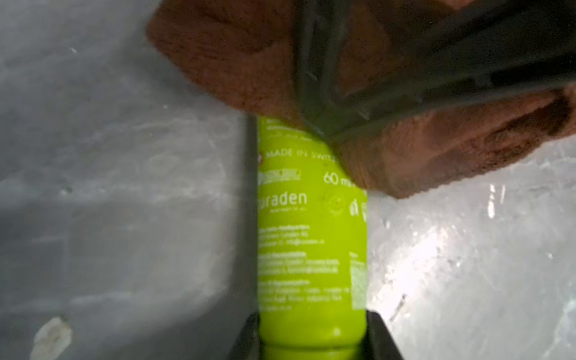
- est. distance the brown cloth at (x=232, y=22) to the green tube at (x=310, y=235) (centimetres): 6.0
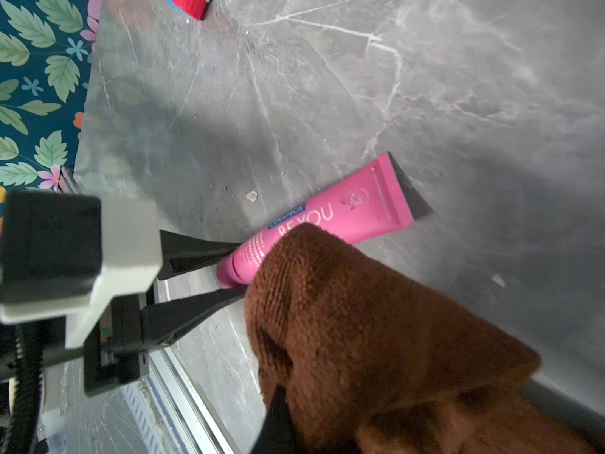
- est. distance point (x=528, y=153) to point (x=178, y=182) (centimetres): 29.9
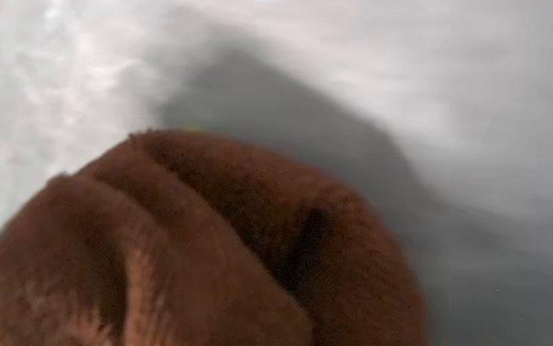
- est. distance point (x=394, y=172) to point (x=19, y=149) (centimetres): 9.7
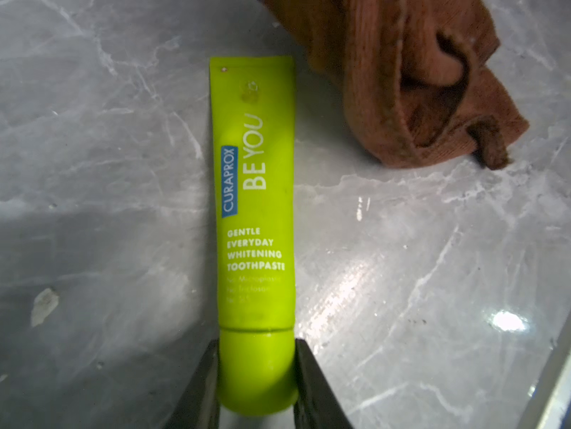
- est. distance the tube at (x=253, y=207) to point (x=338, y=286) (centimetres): 5.9
